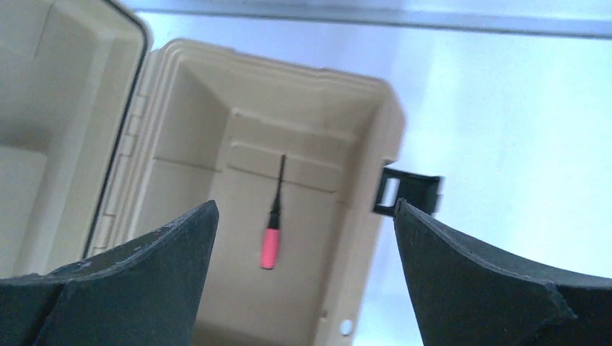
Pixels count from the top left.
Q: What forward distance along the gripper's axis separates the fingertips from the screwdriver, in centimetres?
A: 11.1
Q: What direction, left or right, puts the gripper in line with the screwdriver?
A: left
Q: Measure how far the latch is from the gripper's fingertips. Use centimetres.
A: 18.7
